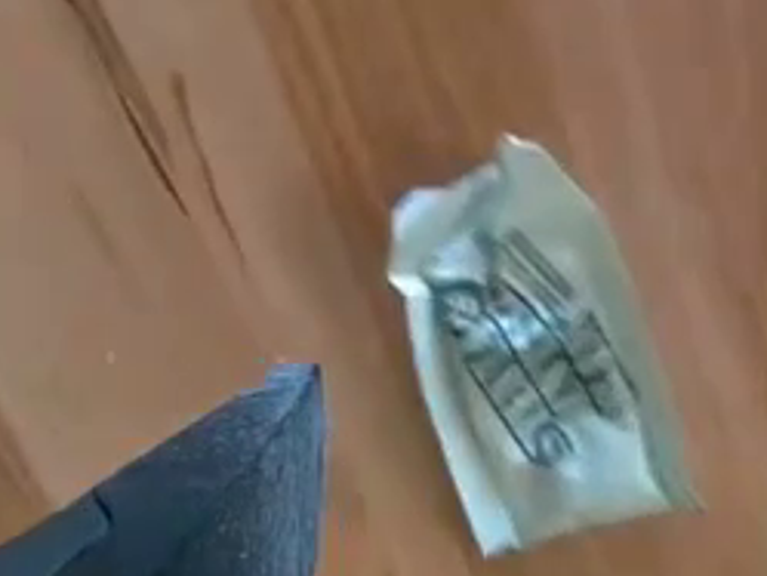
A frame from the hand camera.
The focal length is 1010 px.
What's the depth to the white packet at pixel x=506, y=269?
Approx. 13.2cm.
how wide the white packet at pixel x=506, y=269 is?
Approx. 3.0cm.
